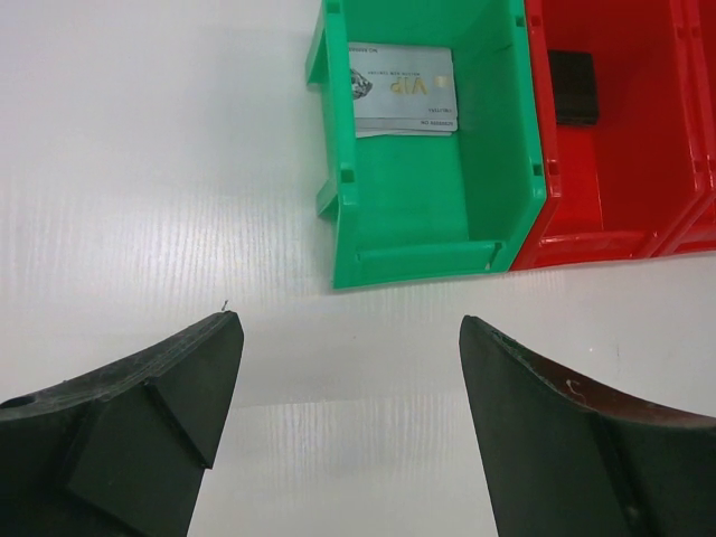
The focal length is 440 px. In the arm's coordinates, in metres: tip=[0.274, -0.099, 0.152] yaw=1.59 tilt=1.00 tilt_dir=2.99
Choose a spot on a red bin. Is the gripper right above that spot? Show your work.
Red bin: at (628, 178)
Spot straight below the gripper: (299, 311)
Gap right in the image ≈ 0.239 m
Gap up in the image ≈ 0.100 m
Image right, in the arm's axes = (cos(yaw), sin(yaw)) = (cos(1.59), sin(1.59)) = (-0.019, 1.000)
Image up, in the arm's axes = (-sin(yaw), cos(yaw)) = (-1.000, -0.019)
Move = gap right · image right + gap up · image up = 0.239 · (-0.019, 1.000) + 0.100 · (-1.000, -0.019) = (-0.105, 0.237) m
Goal = tip + move = (0.274, -0.099) + (-0.105, 0.237) = (0.169, 0.138) m
Length of the move = √((-0.105)² + 0.237²) = 0.259 m
Lined up (within 0.02 m)? 0.259 ≥ 0.02, so no
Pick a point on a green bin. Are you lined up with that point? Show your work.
Green bin: at (421, 207)
Spot straight below the gripper: (299, 311)
Gap right in the image ≈ 0.083 m
Gap up in the image ≈ 0.073 m
Image right, in the arm's axes = (cos(yaw), sin(yaw)) = (cos(1.59), sin(1.59)) = (-0.019, 1.000)
Image up, in the arm's axes = (-sin(yaw), cos(yaw)) = (-1.000, -0.019)
Move = gap right · image right + gap up · image up = 0.083 · (-0.019, 1.000) + 0.073 · (-1.000, -0.019) = (-0.075, 0.082) m
Goal = tip + move = (0.274, -0.099) + (-0.075, 0.082) = (0.199, -0.017) m
Length of the move = √((-0.075)² + 0.082²) = 0.111 m
Lined up (within 0.02 m)? 0.111 ≥ 0.02, so no
